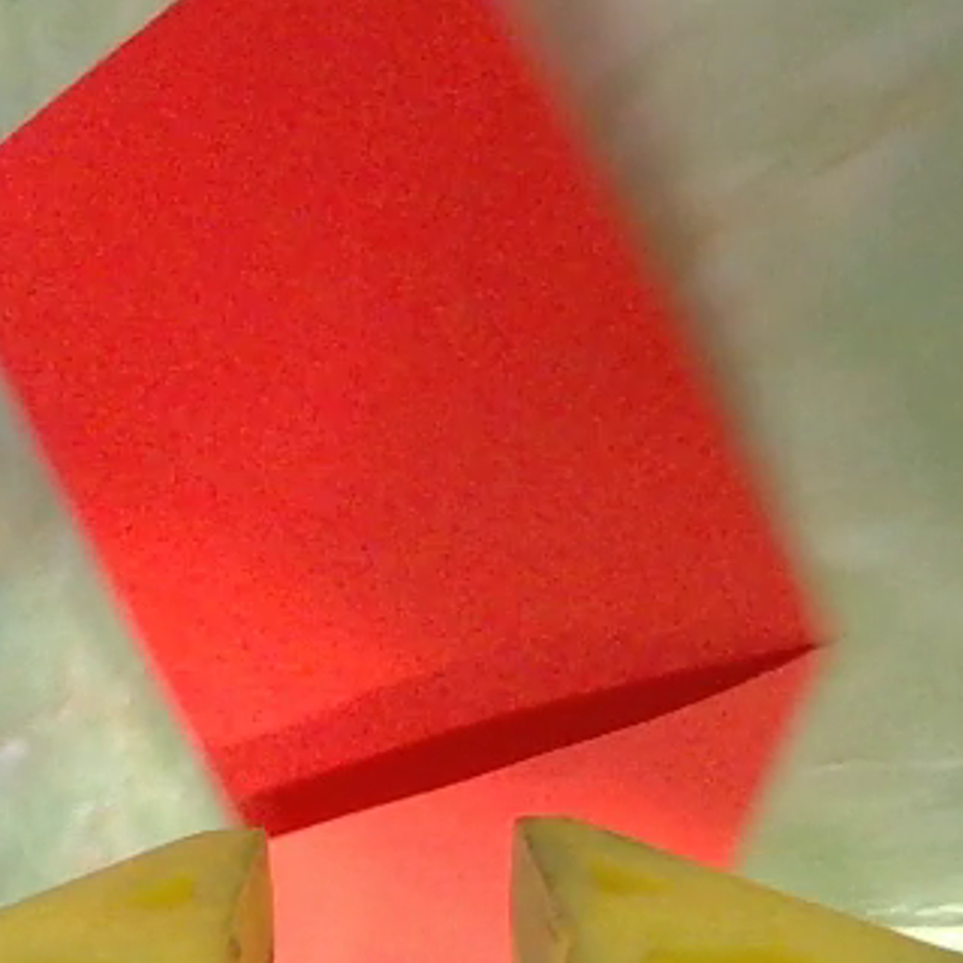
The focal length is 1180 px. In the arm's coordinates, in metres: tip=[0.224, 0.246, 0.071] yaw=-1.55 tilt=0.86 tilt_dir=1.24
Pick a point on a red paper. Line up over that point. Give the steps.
Red paper: pixel (362, 392)
Going straight down, the gripper lands at: (775, 676)
Gap right in the picture ~ -0.049 m
Gap up in the picture ~ 0.030 m
Picture right, in the arm's axes = (cos(yaw), sin(yaw)) = (cos(-1.55), sin(-1.55)) = (0.021, -1.000)
Picture up, in the arm's axes = (-sin(yaw), cos(yaw)) = (1.000, 0.021)
Move = gap right * picture right + gap up * picture up = -0.049 * (0.021, -1.000) + 0.030 * (1.000, 0.021) = (0.029, 0.050) m
Goal = tip + move = (0.224, 0.246) + (0.029, 0.050) = (0.253, 0.296) m
Distance to move = sqrt(0.029**2 + 0.050**2) = 0.058 m
Lined up before the move (within 0.02 m)? 0.058 >= 0.02, so no
